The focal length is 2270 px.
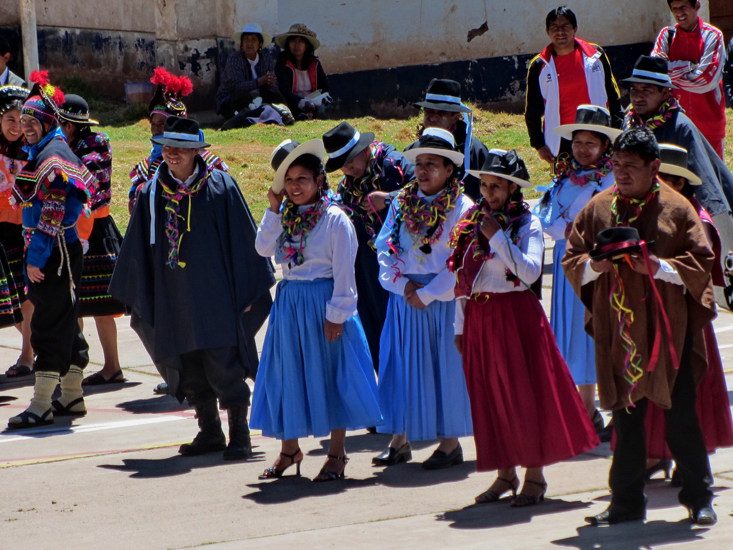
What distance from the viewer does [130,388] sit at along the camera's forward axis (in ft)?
57.0

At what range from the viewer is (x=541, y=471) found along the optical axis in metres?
11.0

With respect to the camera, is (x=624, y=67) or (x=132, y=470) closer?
(x=132, y=470)

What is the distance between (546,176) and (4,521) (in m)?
22.5

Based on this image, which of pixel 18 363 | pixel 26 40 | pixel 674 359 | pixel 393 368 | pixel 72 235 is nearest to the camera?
pixel 674 359

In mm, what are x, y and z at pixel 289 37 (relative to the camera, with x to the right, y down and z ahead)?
(-1267, -3913, 37375)

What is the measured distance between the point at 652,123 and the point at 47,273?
4.32m

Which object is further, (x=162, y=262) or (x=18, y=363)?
(x=18, y=363)

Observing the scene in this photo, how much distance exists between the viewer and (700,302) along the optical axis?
9.69m

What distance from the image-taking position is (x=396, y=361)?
12672 millimetres

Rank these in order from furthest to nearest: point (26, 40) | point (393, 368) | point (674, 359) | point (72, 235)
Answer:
point (26, 40), point (72, 235), point (393, 368), point (674, 359)

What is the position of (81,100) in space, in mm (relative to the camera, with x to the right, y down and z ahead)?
(-2080, -1271, 16531)

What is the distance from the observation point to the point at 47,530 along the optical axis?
10648mm

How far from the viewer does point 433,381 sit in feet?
40.9

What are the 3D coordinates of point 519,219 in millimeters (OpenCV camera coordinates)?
(755, -272, 11156)

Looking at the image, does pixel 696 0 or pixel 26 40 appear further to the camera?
pixel 26 40

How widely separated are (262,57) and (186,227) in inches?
936

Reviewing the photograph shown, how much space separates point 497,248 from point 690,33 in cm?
733

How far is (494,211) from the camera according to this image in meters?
11.3

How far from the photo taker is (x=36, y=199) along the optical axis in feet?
49.4

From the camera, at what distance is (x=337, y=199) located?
42.0 feet

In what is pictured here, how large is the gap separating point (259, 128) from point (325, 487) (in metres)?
23.9

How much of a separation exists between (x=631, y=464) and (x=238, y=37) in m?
28.3
